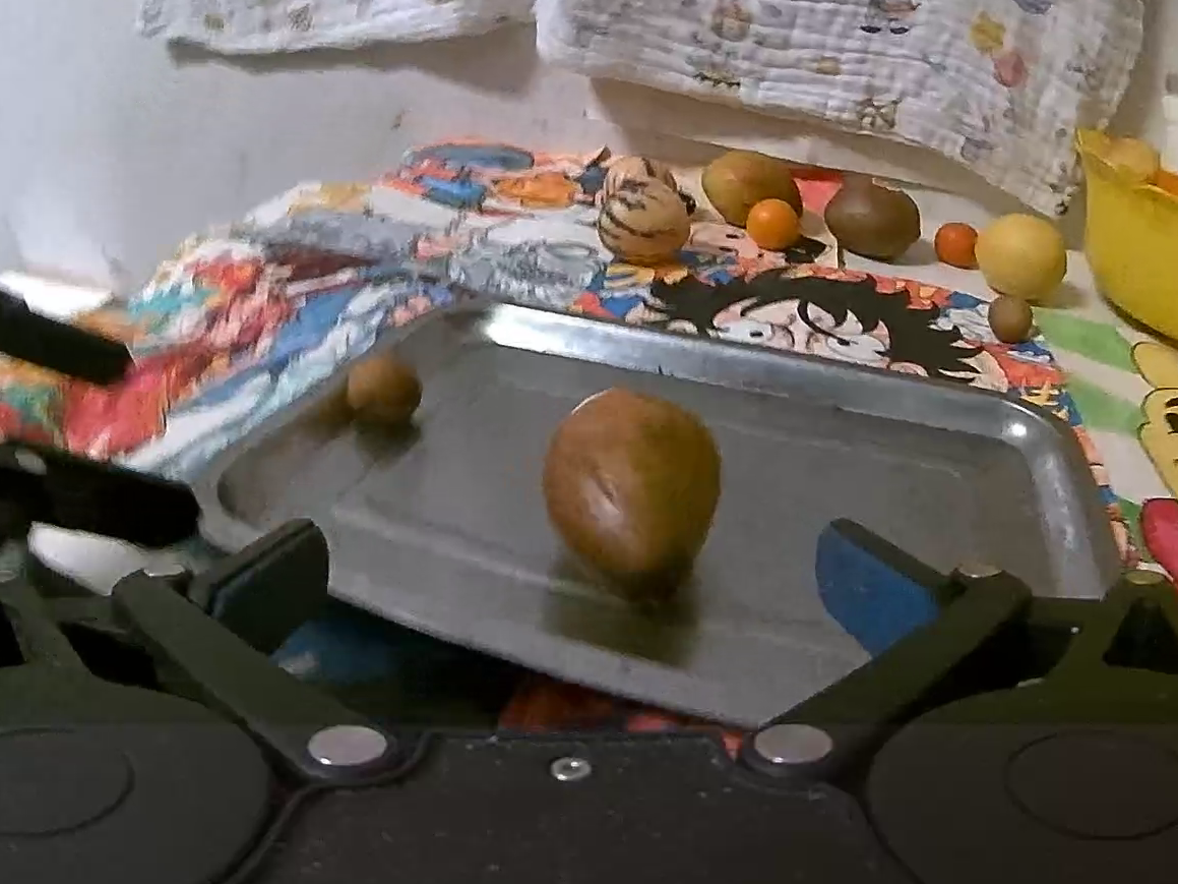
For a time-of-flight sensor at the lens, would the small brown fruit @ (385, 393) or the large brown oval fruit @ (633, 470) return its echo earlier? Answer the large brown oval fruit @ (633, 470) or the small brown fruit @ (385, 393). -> the large brown oval fruit
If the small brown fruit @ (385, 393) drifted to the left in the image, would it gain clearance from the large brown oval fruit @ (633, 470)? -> yes
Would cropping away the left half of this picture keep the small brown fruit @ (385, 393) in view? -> no
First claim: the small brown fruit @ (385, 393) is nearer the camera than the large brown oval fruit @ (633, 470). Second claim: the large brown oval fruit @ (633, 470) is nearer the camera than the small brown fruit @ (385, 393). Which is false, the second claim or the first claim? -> the first claim
